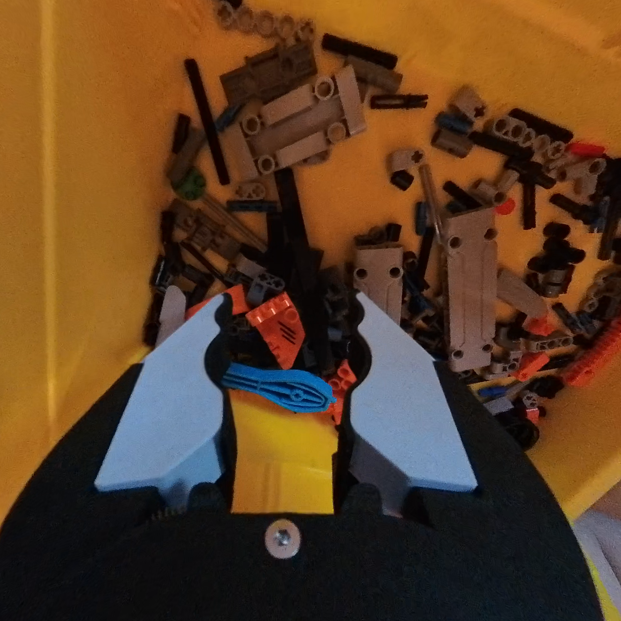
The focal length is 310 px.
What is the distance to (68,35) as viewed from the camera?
7.0 centimetres

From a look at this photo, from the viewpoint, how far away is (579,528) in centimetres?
21.2

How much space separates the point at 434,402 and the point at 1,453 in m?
0.124

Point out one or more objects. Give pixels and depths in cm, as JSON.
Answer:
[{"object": "orange ribbed wedge panel", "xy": [279, 333], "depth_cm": 16.4}]

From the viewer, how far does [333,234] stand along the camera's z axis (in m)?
0.162

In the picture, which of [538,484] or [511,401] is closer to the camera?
[538,484]

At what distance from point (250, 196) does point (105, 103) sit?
6.9 centimetres

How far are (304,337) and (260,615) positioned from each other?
0.130 meters

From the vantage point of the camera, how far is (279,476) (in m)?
0.156

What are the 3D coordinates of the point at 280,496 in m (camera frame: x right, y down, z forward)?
(-0.015, 0.092, 0.148)

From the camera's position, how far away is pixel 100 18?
79 millimetres

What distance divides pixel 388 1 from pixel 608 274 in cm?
17.3

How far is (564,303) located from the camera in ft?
0.620

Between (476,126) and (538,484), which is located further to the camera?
(476,126)

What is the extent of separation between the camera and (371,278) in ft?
0.516

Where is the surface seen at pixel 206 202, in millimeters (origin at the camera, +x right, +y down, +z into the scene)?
(-50, -51, 147)

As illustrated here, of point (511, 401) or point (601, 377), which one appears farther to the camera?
point (511, 401)

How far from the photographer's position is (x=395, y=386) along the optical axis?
0.084 meters
